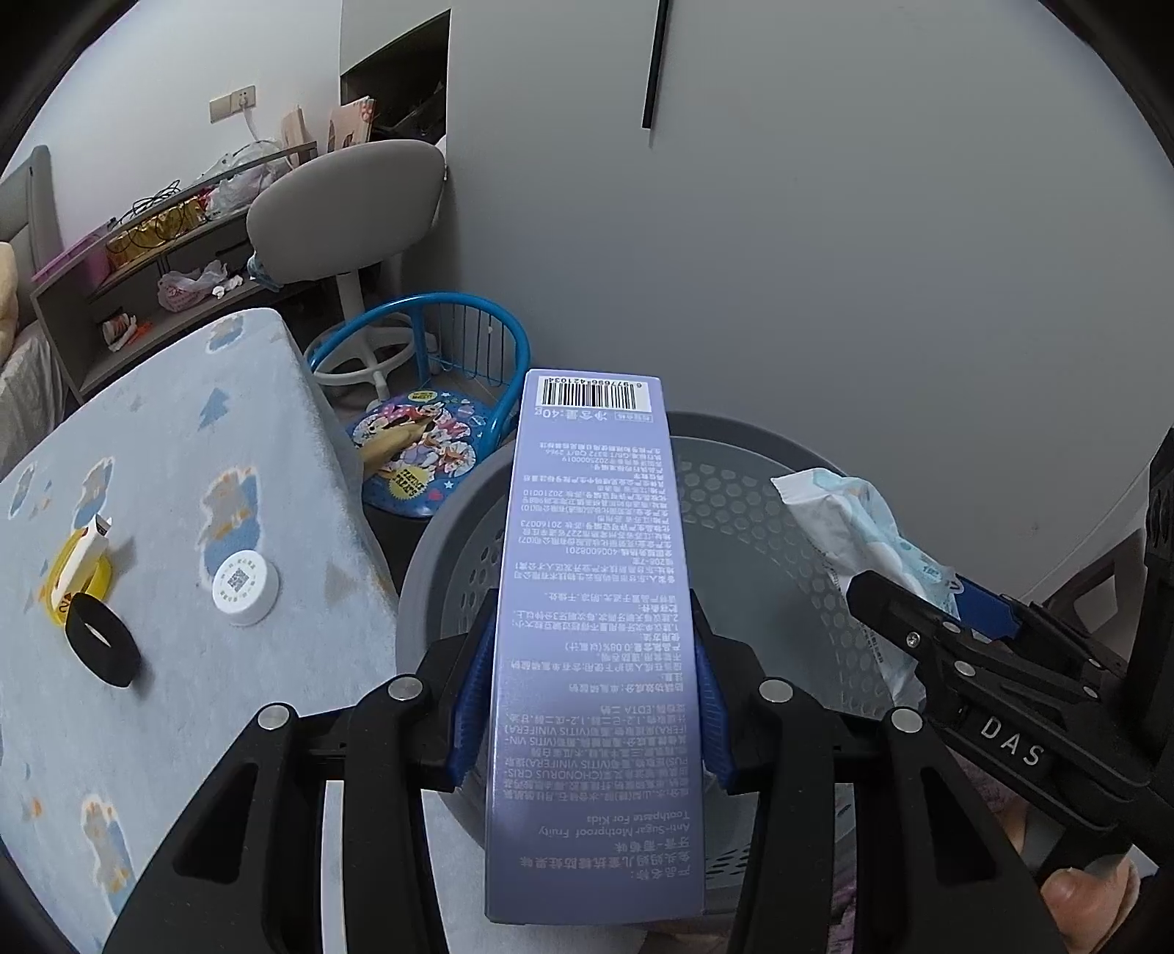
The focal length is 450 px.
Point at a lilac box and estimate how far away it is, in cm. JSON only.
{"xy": [593, 813], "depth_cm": 7.1}
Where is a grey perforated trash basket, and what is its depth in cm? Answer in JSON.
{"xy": [764, 588], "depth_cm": 30.9}
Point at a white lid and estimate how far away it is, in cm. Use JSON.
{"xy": [246, 577], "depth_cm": 17.6}
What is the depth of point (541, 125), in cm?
42.1
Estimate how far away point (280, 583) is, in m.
0.188
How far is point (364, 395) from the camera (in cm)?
90.3
